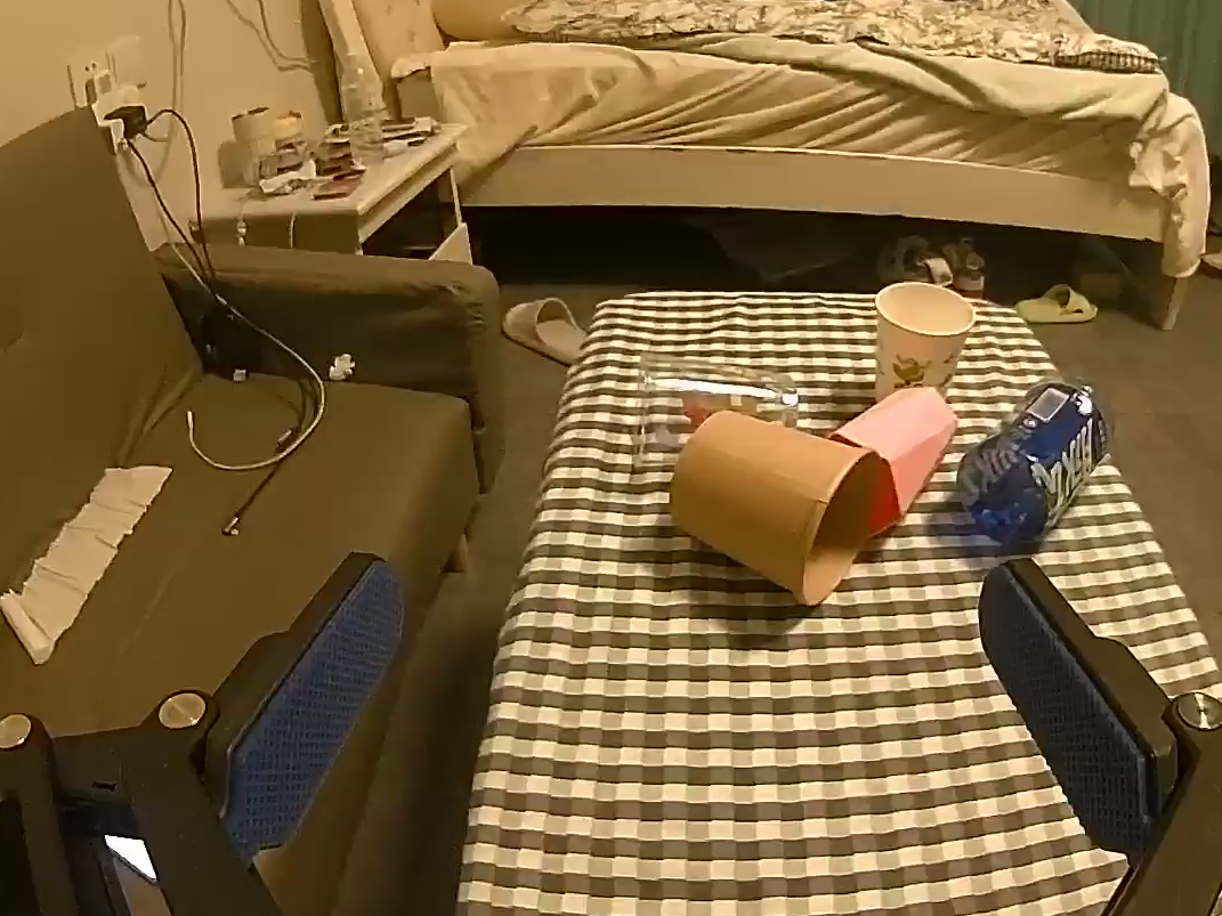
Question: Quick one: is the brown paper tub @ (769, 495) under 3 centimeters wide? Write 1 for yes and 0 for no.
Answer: 0

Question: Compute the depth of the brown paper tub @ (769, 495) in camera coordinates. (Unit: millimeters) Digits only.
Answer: 330

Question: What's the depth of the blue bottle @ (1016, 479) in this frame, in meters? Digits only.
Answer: 0.361

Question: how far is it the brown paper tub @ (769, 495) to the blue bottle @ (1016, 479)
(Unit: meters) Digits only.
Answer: 0.149

